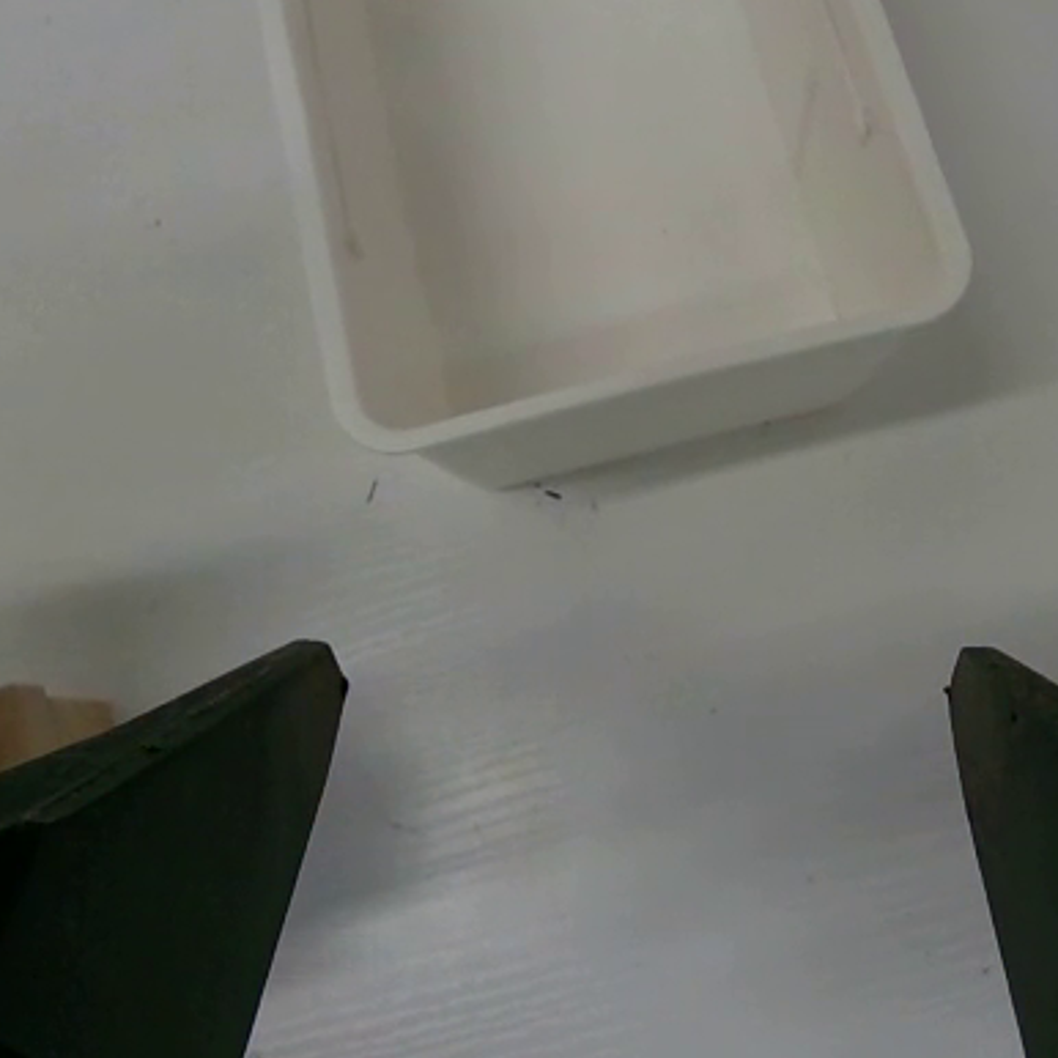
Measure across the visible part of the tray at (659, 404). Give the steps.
True size ≈ 14.1 cm
Opposite edges: (296, 201), (911, 89)
Size in the image = √((911 − 296)² + (201 − 89)²) = 625 px
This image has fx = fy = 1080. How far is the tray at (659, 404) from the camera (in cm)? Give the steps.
Depth = focal length × true size / size in the image = 1080 × 14.1 / 625 = 24.4 cm
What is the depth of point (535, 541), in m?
0.318
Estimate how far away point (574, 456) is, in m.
0.295
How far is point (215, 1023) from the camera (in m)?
0.112
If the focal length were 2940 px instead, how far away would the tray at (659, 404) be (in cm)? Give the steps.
Depth = focal length × true size / size in the image = 2940 × 14.1 / 625 = 66.3 cm
